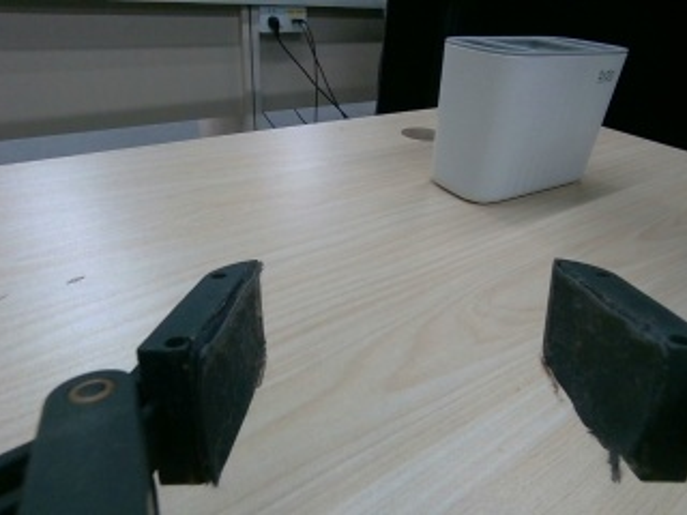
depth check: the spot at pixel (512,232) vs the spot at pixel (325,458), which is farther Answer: I'd go with the spot at pixel (512,232).
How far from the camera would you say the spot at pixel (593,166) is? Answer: Maybe 44.8 cm.
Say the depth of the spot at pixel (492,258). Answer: The depth is 29.2 cm.
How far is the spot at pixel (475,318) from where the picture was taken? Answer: 24.0 cm from the camera.
